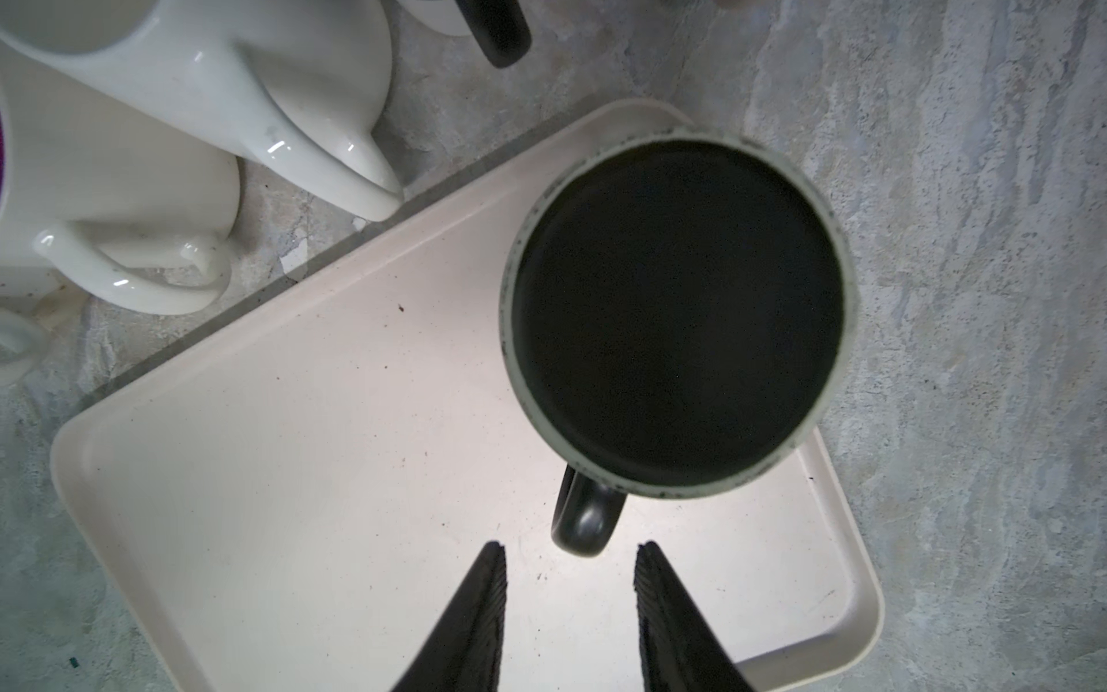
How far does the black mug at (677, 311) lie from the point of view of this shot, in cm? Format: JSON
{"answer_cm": 8.7}
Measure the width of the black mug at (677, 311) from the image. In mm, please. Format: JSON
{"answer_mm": 78}
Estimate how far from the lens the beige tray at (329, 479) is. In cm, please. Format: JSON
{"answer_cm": 21.1}
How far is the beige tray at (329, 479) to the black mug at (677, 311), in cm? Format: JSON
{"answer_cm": 21.3}
